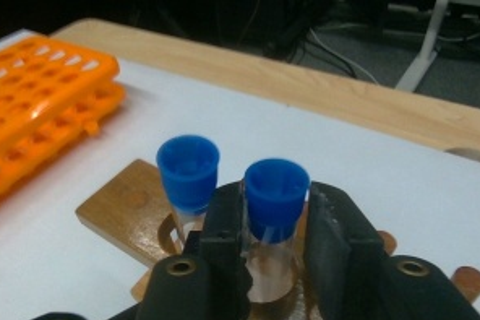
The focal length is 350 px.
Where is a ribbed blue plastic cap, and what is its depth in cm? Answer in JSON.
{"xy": [187, 158], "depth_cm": 9.4}
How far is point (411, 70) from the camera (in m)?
1.41
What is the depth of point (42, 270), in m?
0.22
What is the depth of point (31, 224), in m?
0.24
